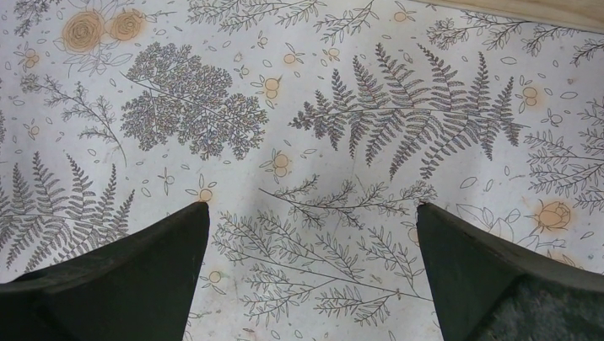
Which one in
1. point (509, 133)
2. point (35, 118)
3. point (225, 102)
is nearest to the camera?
point (509, 133)

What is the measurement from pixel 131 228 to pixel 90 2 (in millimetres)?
202

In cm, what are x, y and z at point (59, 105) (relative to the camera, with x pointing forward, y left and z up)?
(30.6, 20.0, 5.4)

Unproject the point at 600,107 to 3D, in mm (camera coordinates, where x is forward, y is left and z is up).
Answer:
(232, -196, 42)

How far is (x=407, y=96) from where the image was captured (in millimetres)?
256

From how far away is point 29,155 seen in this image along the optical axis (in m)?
0.30

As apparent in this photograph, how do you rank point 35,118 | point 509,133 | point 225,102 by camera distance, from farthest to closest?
1. point 35,118
2. point 225,102
3. point 509,133

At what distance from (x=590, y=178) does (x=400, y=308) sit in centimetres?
14.8

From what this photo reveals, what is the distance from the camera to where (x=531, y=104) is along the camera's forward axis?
0.24 metres

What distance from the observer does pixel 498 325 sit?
8.3 cm

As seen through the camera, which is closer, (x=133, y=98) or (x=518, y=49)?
(x=518, y=49)

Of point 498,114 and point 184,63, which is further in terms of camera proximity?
point 184,63

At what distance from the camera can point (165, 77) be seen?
29.3cm

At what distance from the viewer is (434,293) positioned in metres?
0.13

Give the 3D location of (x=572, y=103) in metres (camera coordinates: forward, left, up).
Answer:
(0.235, -0.180, 0.045)

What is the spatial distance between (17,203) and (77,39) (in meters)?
0.14

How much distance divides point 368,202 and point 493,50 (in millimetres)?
139

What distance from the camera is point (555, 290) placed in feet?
0.21

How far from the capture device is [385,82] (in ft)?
0.85

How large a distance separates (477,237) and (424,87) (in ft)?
0.57

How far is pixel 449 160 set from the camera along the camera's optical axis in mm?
243

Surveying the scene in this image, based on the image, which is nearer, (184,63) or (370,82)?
(370,82)

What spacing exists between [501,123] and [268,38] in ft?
0.59
